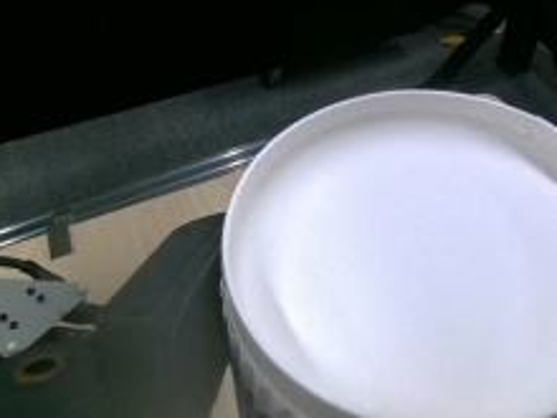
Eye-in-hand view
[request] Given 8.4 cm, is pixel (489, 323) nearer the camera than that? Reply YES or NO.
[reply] YES
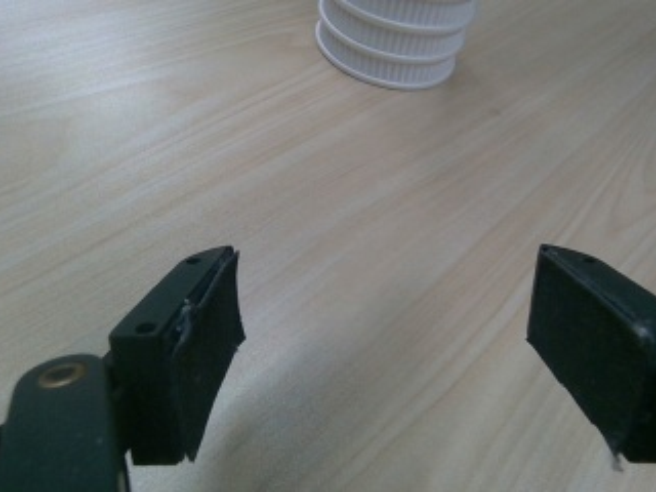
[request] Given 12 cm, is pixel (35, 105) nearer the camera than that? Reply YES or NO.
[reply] NO
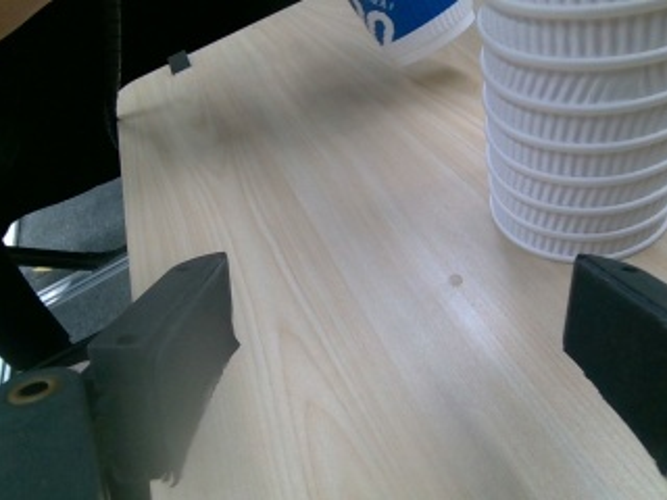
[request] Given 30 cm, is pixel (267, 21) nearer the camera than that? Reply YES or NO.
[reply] NO
